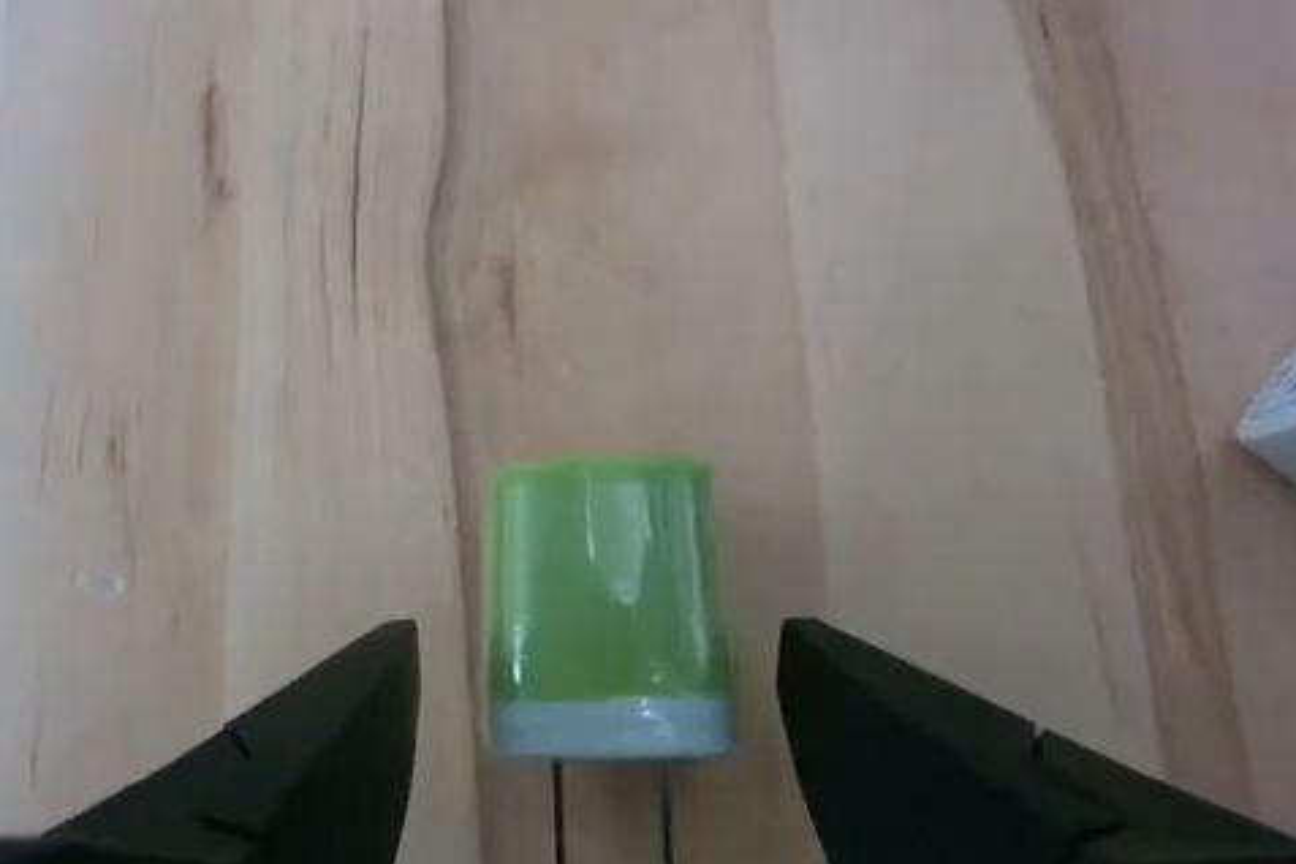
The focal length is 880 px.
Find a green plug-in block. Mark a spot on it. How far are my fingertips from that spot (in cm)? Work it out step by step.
Where the fingertips would meet: at (609, 651), depth ≈ 11.0 cm
Green plug-in block: at (596, 612), depth ≈ 9.8 cm
Ahead = object depth - fingertip depth = 9.8 - 11.0 = -1.2 cm
Right of the fingertips ≈ -0.2 cm
Down from the fingertips ≈ -0.6 cm
Straight-line distance = √(ahead² + right² + down²) = √((-1.2)² + (-0.2)² + (-0.6)²) = 1.4 cm
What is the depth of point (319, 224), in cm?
14.1
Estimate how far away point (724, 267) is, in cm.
13.7
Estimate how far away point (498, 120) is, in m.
0.144
